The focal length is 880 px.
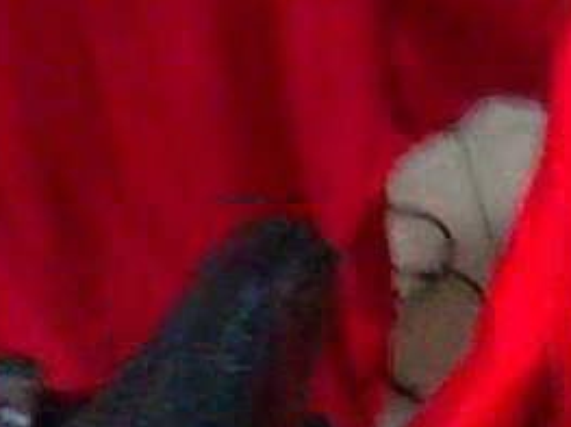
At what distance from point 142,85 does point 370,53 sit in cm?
10.2

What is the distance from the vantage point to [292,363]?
7.9cm

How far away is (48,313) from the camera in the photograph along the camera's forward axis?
48.3cm

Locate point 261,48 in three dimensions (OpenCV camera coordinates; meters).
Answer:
(-0.010, -0.073, 0.392)

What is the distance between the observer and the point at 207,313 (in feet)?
0.26

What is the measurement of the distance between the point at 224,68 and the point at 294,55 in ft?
0.10

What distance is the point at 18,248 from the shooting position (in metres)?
0.45

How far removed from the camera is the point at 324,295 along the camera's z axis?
0.09 meters

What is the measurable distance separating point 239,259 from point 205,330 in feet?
0.05

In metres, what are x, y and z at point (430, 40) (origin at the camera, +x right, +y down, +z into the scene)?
(0.068, -0.081, 0.402)

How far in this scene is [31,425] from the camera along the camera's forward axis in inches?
11.09

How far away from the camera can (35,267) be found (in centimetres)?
46.0

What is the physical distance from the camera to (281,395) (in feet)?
0.24

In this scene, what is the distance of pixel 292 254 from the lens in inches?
3.55

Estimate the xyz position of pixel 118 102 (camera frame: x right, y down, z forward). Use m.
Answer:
(-0.072, -0.049, 0.399)
